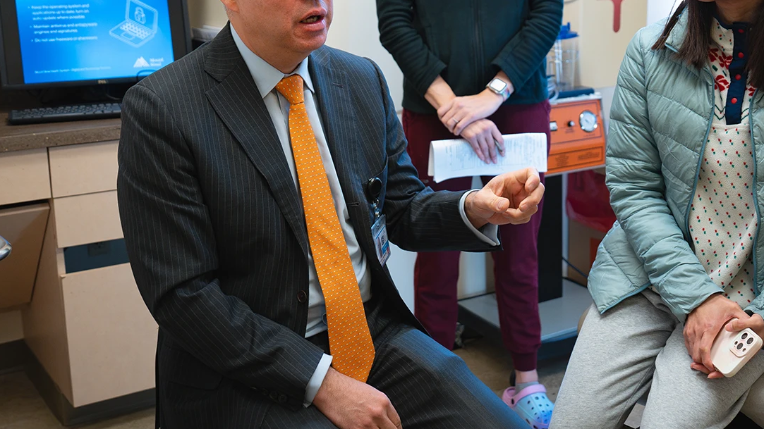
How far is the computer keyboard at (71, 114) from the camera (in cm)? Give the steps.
Edges: (7, 117), (121, 109)
Actual size ≈ 33.4 cm
Apparent size = √((121 - 7)² + (117 - 109)²) = 114 px
Focal length ≈ 910 px
Depth = focal length · actual size / apparent size = 910 · 33.4 / 114 = 266.6 cm
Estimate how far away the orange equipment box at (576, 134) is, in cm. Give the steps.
Edges: (575, 97), (575, 170)
Actual size ≈ 24.2 cm
Apparent size = 170 - 97 = 73 px
Depth = focal length · actual size / apparent size = 910 · 24.2 / 73 = 301.7 cm
